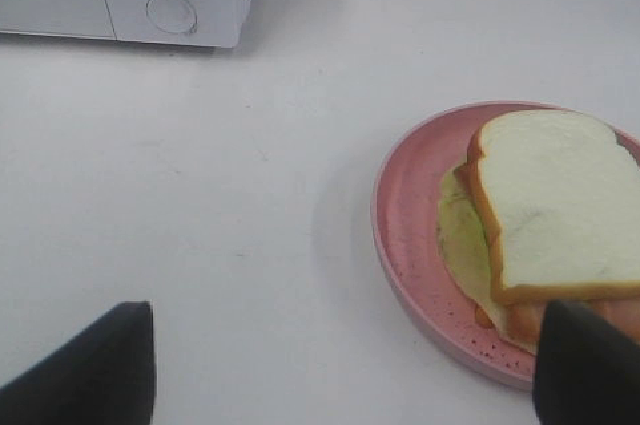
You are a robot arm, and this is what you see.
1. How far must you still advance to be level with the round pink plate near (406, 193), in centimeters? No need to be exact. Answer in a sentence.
Depth-wise, along the approach, the round pink plate near (406, 193) lies in front of the fingers by 31 centimeters.
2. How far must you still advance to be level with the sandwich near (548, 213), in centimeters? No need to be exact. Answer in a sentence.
Depth-wise, along the approach, the sandwich near (548, 213) lies in front of the fingers by 25 centimeters.
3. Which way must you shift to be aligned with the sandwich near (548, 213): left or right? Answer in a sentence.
Relative to my fingers, the sandwich near (548, 213) is on my right.
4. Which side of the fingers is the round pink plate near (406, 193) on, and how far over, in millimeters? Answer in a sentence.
The arm's lateral step to align the jaws with the round pink plate near (406, 193) is 45 millimeters to the right.
